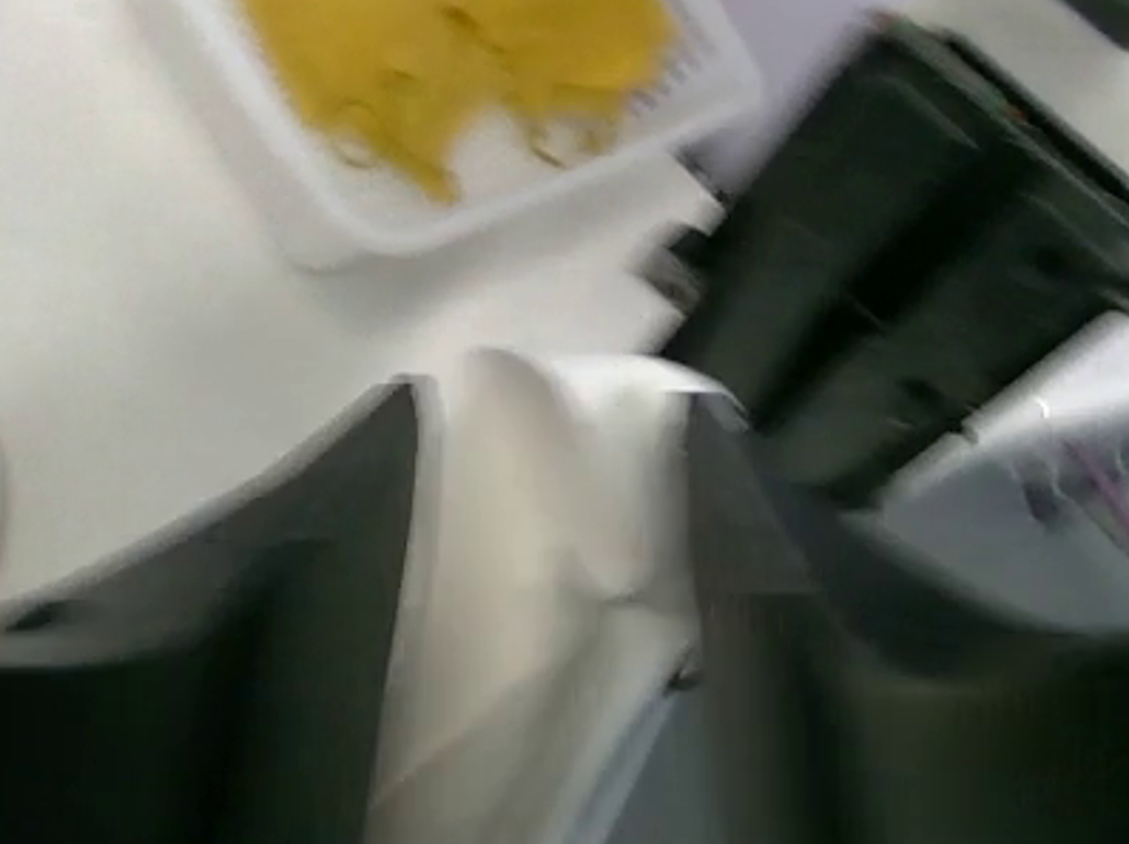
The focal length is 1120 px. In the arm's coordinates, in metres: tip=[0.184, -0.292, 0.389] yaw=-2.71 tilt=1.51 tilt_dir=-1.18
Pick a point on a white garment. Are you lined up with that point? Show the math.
White garment: at (550, 618)
Spot straight below the gripper: (504, 443)
Error right in the picture ≈ 0.010 m
Error up in the picture ≈ -0.022 m
Picture right, in the arm's axes = (cos(yaw), sin(yaw)) = (cos(-2.71), sin(-2.71)) = (-0.908, -0.418)
Picture up, in the arm's axes = (-sin(yaw), cos(yaw)) = (0.418, -0.908)
Move = error right × picture right + error up × picture up = 0.010 × (-0.908, -0.418) + (-0.022) × (0.418, -0.908) = (-0.018, 0.016) m
New position = tip + move = (0.184, -0.292) + (-0.018, 0.016) = (0.166, -0.276) m
Length of the move = √((-0.018)² + 0.016²) = 0.024 m
Lined up (within 0.02 m)? 0.024 ≥ 0.02, so no
